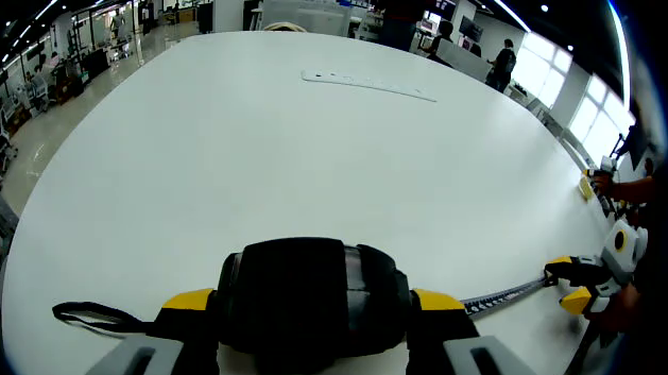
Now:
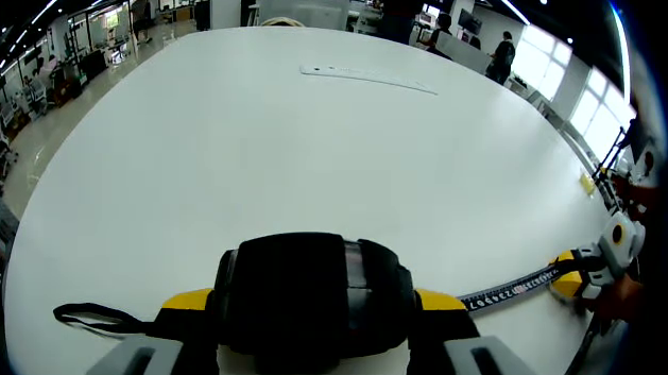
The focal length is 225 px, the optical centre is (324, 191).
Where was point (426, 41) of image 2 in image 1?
[427, 48]
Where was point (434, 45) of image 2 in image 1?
[435, 52]
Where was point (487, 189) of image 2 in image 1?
[485, 196]
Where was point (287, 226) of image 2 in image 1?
[287, 231]
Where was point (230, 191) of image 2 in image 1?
[232, 195]
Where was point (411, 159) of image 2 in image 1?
[410, 167]
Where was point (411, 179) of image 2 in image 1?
[410, 185]
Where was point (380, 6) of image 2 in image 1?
[382, 13]
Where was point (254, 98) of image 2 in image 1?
[256, 103]
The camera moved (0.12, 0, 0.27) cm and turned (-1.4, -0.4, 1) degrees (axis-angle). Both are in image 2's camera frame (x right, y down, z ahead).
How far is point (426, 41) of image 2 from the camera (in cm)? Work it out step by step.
Same point in image 1: (427, 48)
Lens distortion: too large to triangulate
Estimated depth ≈ 253.4 cm
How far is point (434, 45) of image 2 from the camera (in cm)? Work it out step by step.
Same point in image 1: (435, 52)
Lens distortion: too large to triangulate
Estimated depth ≈ 124.7 cm
